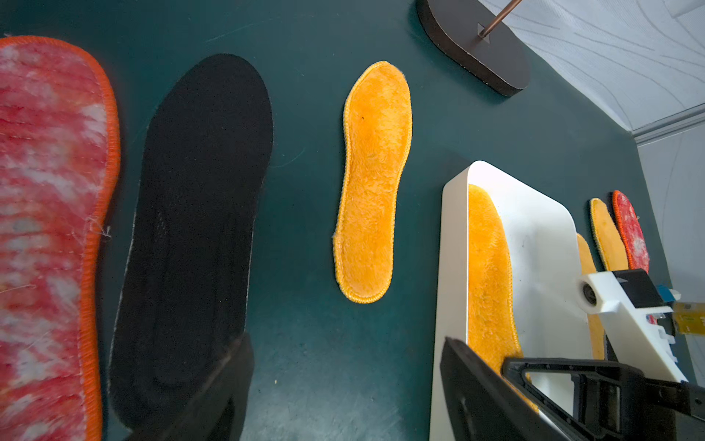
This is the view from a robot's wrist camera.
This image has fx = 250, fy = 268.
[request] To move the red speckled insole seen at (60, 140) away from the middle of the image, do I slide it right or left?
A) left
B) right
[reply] A
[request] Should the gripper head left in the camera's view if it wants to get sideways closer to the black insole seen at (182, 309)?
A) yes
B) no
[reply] A
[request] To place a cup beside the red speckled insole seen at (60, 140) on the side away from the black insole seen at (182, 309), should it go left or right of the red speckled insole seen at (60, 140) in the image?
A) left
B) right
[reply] A
